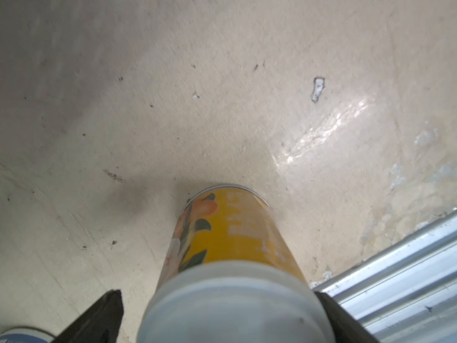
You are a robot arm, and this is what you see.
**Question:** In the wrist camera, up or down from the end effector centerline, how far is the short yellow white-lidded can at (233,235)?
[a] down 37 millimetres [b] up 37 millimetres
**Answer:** [b]

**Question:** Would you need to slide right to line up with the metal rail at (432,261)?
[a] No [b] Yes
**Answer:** [b]

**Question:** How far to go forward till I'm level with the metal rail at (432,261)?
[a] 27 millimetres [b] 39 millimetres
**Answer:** [b]

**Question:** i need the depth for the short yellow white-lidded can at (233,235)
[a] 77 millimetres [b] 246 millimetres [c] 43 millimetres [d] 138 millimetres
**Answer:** [a]

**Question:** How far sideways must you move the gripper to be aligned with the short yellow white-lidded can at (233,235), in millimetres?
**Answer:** Right 5 millimetres

